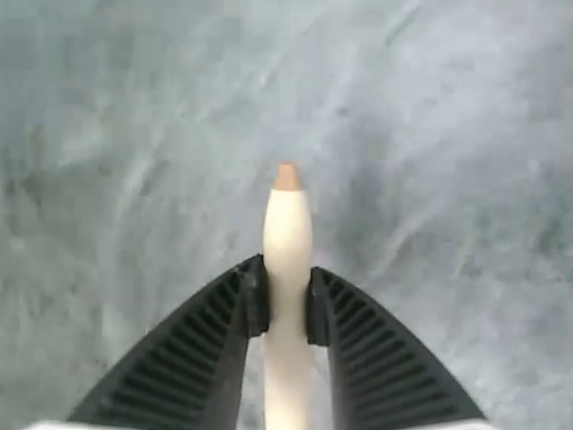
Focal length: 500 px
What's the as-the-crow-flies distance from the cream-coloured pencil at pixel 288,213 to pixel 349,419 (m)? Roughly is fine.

0.05 meters

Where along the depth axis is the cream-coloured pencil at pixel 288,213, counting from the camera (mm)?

121 millimeters

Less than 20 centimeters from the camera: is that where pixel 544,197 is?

yes

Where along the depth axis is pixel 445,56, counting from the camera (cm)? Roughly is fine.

13 centimeters

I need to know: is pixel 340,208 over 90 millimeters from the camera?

yes

